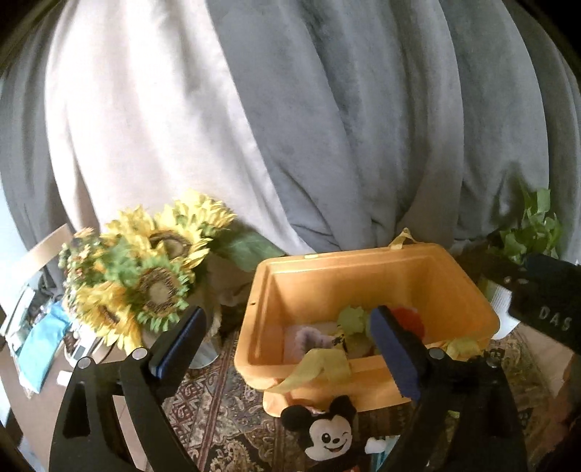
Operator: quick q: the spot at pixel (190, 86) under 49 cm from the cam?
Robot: Yes.
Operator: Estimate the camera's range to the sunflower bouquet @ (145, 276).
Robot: 18.7 cm.
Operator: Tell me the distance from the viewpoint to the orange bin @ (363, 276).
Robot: 32.9 cm.
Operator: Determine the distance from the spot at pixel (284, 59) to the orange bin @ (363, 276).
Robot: 33.1 cm.
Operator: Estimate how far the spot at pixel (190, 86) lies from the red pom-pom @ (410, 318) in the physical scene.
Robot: 48.0 cm.
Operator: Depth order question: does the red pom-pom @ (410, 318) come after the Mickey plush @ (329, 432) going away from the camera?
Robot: Yes.
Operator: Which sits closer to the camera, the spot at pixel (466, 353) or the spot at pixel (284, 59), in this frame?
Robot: The spot at pixel (466, 353).
